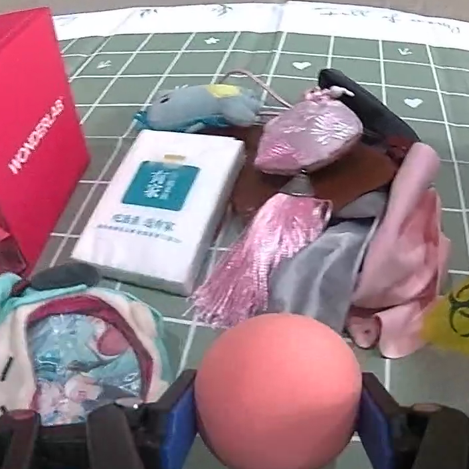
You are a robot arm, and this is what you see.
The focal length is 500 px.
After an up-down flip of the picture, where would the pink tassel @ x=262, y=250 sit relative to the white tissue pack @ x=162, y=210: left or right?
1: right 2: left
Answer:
1
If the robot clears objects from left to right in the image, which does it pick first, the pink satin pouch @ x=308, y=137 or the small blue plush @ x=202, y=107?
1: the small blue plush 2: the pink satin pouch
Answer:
1
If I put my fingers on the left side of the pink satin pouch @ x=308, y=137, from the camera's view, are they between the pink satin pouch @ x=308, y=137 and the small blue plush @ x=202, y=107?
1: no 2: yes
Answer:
2
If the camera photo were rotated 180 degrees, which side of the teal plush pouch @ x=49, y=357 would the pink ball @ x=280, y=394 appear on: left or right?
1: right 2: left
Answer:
2
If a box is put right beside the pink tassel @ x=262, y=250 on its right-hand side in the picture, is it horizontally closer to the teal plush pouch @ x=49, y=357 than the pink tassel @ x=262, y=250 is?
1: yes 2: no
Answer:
2
